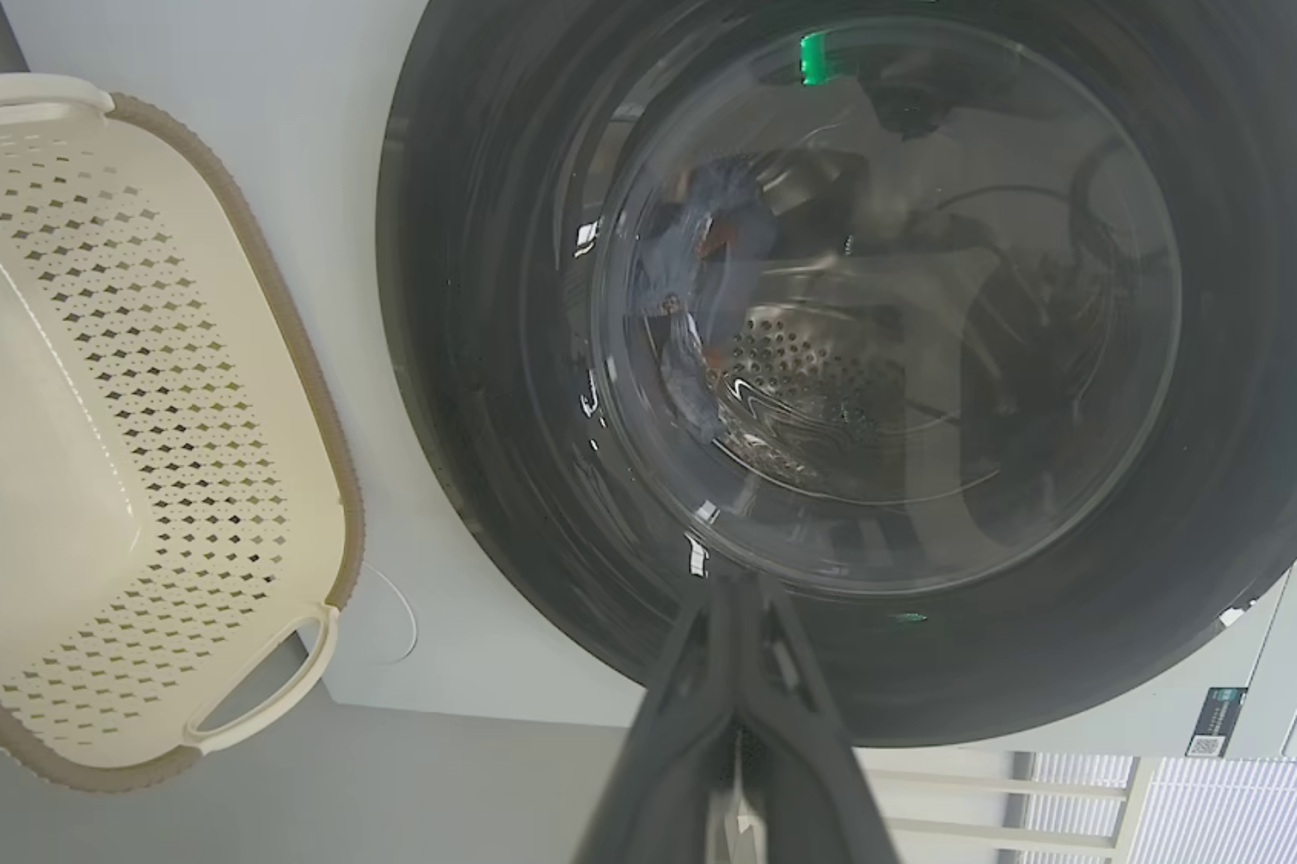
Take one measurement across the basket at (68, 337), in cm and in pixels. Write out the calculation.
True size ~ 29.9 cm
Edge pixels: (68, 79), (68, 784)
Apparent size = 784 - 79 = 705 px
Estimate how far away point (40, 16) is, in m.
0.375
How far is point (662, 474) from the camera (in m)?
0.453
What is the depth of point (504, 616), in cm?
52.1
